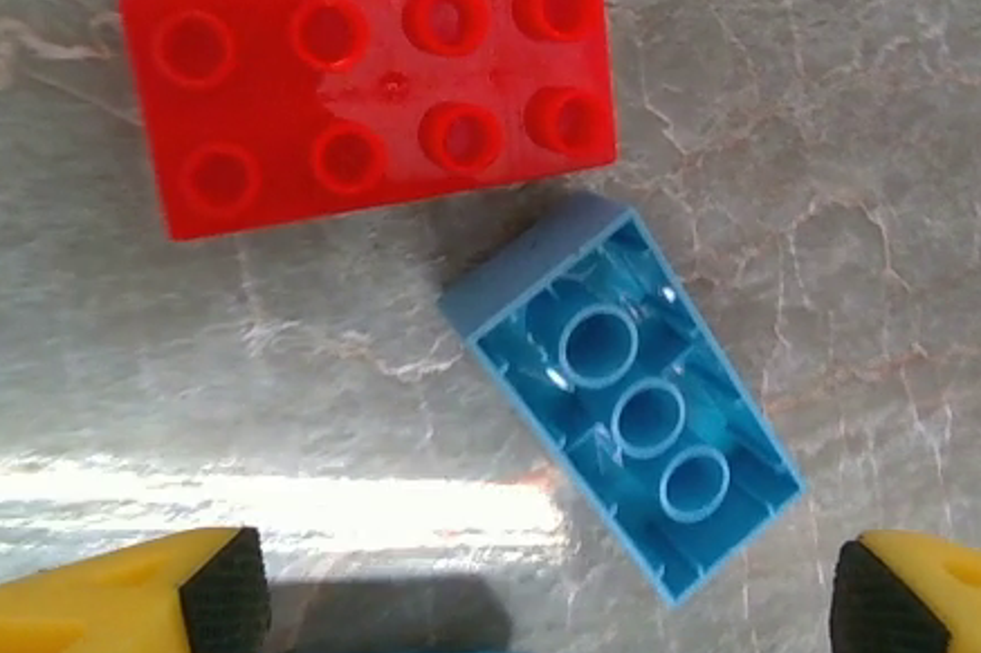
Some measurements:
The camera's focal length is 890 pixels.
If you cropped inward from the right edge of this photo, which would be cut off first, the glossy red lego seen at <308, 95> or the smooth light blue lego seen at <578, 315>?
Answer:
the smooth light blue lego
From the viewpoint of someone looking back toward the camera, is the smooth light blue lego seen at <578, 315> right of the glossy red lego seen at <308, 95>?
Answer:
no
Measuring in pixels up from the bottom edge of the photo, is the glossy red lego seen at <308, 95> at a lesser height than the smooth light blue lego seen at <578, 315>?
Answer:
no
